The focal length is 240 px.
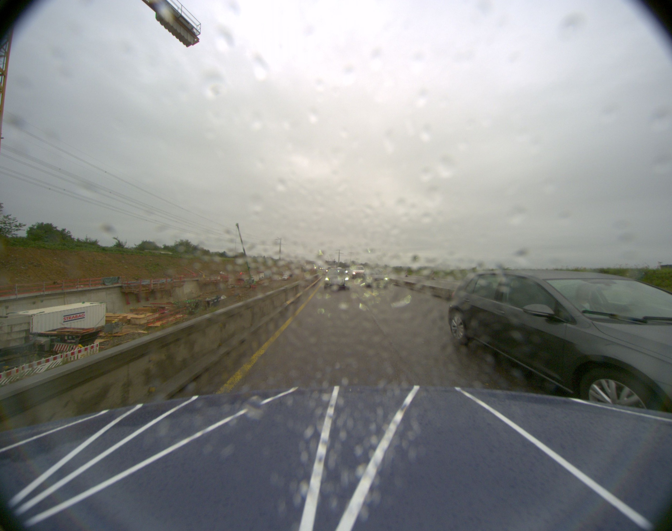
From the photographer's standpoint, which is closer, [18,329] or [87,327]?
[18,329]

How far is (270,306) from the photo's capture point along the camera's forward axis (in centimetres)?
692

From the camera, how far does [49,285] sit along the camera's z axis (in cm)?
2948

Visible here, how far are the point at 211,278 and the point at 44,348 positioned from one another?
4519 cm

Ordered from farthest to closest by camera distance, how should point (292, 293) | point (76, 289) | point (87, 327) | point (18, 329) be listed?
point (76, 289) → point (87, 327) → point (18, 329) → point (292, 293)

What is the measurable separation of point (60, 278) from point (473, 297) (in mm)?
48431

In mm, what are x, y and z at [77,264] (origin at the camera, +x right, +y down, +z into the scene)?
(-40370, -542, 36688)

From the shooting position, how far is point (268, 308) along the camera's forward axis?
7.06 metres

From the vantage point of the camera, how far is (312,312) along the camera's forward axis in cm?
897

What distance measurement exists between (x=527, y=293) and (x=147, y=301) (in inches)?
2031

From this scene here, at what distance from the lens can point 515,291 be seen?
3372mm

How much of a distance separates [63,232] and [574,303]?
296 feet

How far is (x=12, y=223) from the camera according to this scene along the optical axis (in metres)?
40.7

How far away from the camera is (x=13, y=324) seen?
1517 cm

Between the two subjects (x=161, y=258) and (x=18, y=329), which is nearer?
(x=18, y=329)

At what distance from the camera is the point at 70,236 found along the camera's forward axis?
58380 mm

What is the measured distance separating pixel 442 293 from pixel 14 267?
49033 millimetres

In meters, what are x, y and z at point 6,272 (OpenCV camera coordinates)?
(-39.10, 0.55, 27.85)

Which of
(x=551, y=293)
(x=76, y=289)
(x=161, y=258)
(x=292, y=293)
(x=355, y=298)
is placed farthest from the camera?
(x=161, y=258)

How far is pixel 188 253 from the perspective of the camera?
78371 millimetres

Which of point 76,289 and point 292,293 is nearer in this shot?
point 292,293

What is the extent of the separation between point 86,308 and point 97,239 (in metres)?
44.9

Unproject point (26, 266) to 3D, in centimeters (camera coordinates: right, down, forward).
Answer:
(-4035, -24, 3066)
